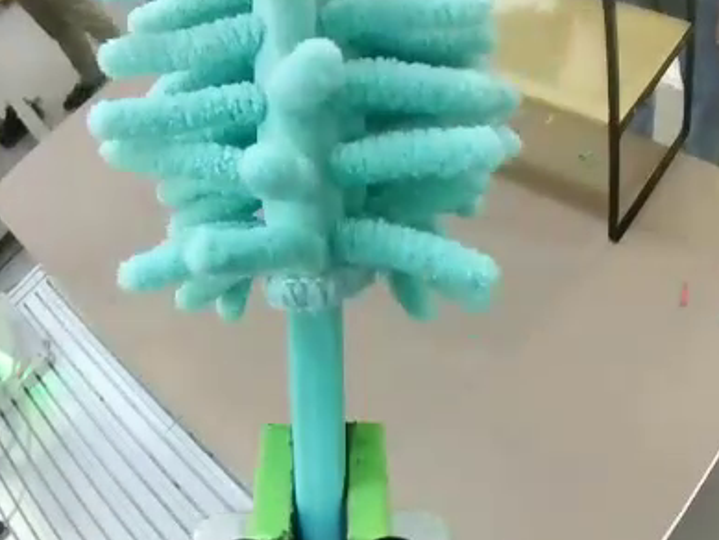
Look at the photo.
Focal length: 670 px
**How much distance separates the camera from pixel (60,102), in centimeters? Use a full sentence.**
The z-distance from the camera to pixel (60,102) is 305.4 centimeters.

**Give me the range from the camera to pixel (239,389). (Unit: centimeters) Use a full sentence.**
The estimated depth of pixel (239,389) from the camera is 71.0 centimeters.

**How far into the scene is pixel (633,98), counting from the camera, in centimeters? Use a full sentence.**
The camera sees pixel (633,98) at a depth of 57.6 centimeters.

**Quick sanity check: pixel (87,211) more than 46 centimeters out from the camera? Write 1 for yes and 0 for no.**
1

